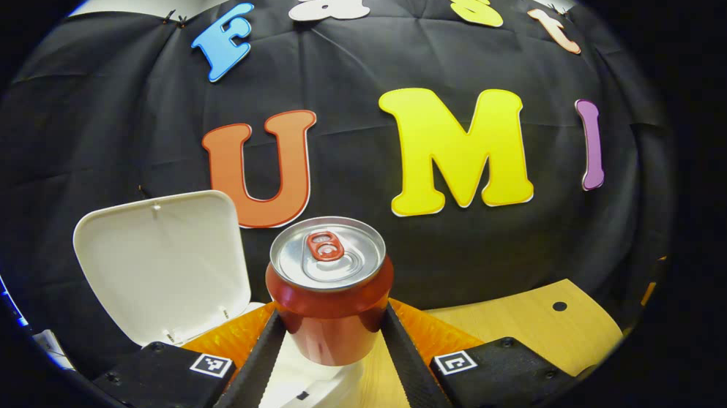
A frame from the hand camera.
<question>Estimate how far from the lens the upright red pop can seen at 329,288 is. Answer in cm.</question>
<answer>9.2 cm</answer>
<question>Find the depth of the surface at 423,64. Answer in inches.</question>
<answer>16.7 in</answer>
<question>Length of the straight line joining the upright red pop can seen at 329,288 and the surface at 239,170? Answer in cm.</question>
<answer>47.8 cm</answer>
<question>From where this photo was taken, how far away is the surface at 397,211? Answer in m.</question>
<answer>0.451 m</answer>
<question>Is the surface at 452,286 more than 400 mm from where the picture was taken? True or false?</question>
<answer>true</answer>
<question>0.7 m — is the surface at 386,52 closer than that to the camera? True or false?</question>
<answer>true</answer>
